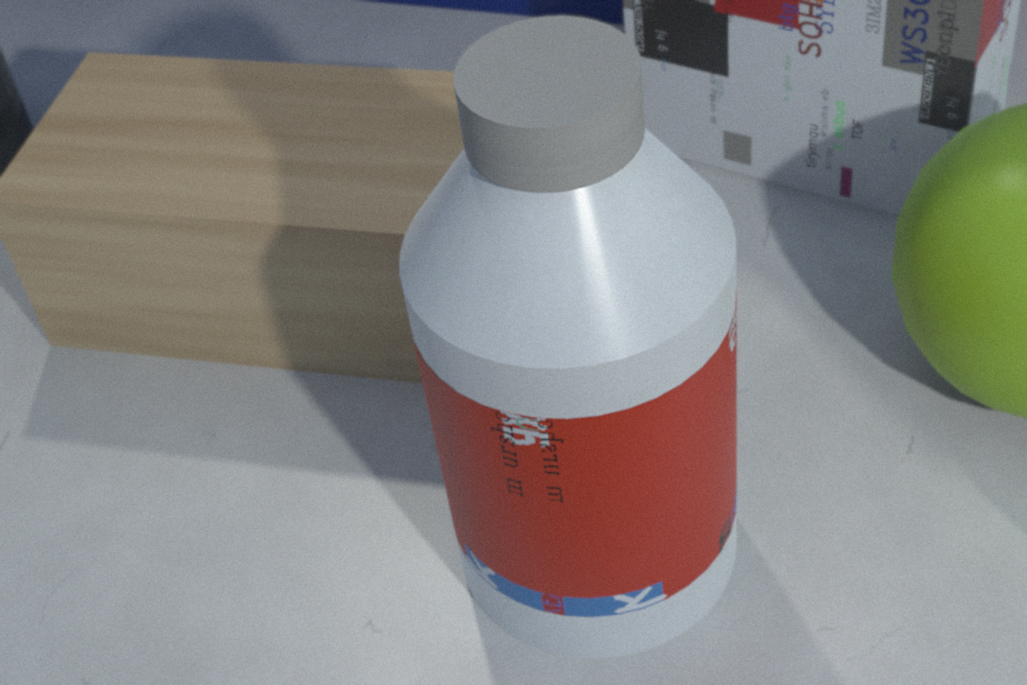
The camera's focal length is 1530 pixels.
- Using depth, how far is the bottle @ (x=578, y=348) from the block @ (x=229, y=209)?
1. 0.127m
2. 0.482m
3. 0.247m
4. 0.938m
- 1
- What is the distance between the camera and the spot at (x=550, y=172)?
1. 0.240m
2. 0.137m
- 1
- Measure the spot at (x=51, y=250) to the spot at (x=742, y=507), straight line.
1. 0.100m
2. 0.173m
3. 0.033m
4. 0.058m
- 2
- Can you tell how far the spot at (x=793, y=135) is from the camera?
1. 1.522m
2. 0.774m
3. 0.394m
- 3
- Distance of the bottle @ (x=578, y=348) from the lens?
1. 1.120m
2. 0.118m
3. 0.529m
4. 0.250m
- 4
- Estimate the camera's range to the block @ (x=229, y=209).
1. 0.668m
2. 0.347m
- 2
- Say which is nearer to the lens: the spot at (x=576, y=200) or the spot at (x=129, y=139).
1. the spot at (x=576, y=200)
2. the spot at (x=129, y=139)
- 1
